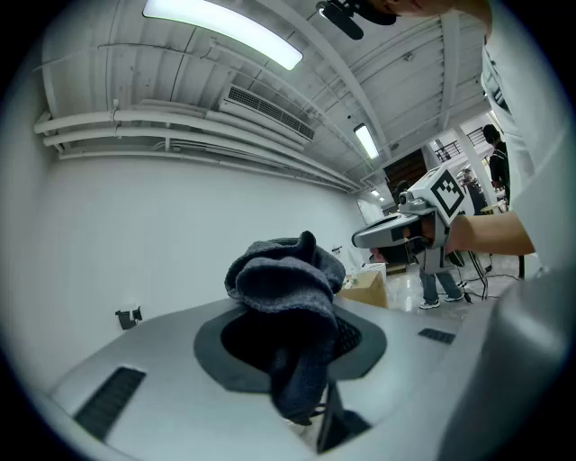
**Question:** So how far away from us is the spot at (309, 225) in this picture? No need to be exact.
**Answer:** around 2.3m

**Question:** What's the range from the camera to the spot at (263, 191)? No need to be exact.
**Answer:** around 1.8m

**Question:** What's nearer the camera in this picture, the cloth @ (286, 286) or the spot at (354, 196)?
**Answer:** the cloth @ (286, 286)

**Question:** I need the actual distance from the spot at (289, 145) to the cloth @ (286, 286), not the on-screen one. No need to be exact.
**Answer:** around 1.9m

**Question:** Nearer to camera: the spot at (289, 145), or the spot at (203, 166)?
**Answer:** the spot at (203, 166)

**Question:** The spot at (354, 196) and the spot at (352, 134): distance? No need to be exact.
**Answer:** around 3.2m

**Question:** distance camera the spot at (318, 208)
No need to be exact.
**Answer:** around 2.6m

